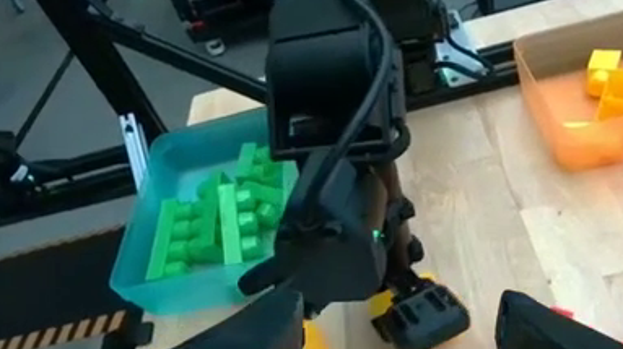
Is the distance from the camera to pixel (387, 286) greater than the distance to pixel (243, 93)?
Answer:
No.
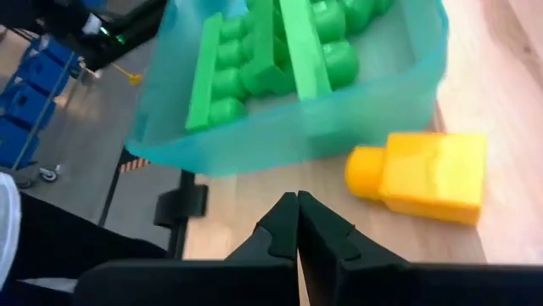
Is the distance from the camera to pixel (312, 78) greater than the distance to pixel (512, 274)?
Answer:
Yes.
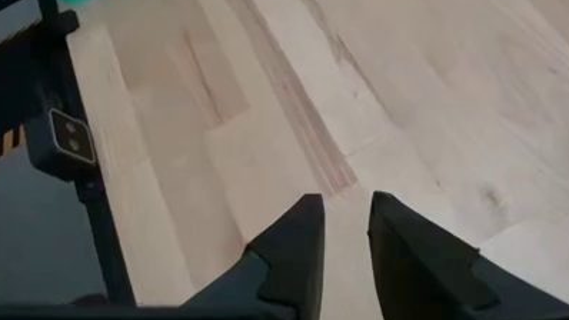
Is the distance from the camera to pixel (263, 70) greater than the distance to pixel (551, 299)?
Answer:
Yes.
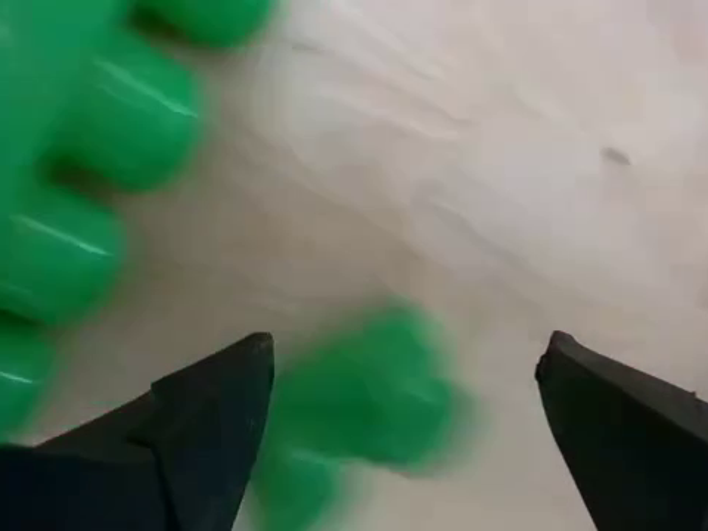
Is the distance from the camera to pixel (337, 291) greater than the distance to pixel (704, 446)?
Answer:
Yes.
